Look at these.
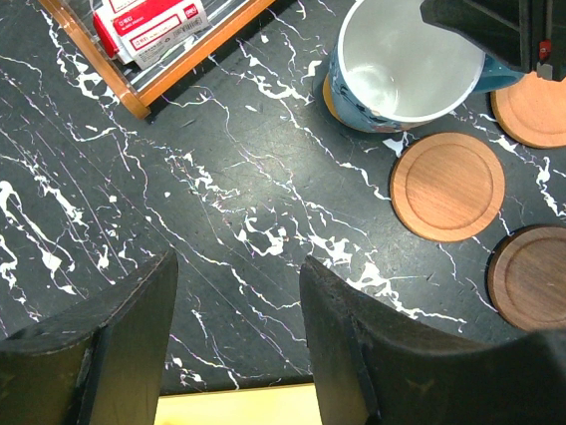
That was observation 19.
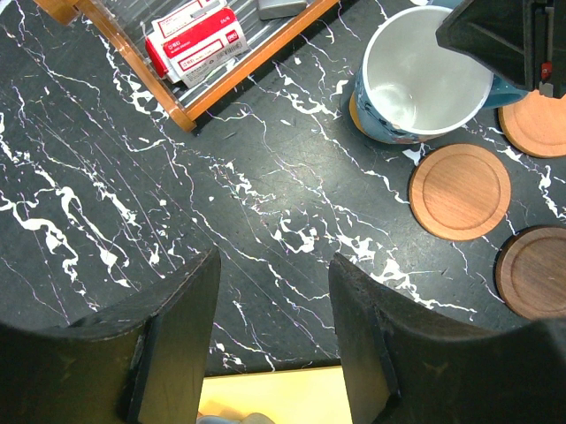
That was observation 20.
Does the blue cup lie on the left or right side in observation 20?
Right.
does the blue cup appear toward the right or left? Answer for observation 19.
Right.
